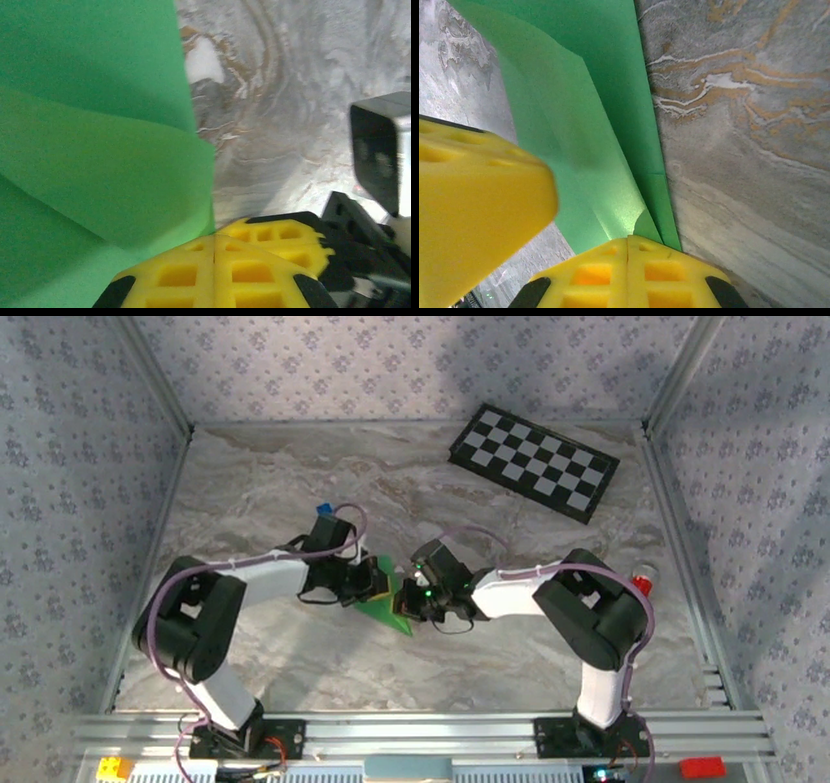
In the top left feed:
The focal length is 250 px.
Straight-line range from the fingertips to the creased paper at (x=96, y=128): 0.058 m.
